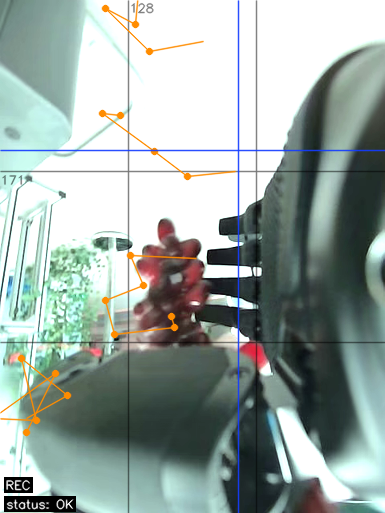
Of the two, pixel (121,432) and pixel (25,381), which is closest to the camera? Pixel (121,432).
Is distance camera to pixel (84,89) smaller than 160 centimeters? Yes.
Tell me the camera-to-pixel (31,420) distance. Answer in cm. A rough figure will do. 8 centimeters.
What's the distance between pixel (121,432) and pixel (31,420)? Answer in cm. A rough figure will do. 4 centimeters.
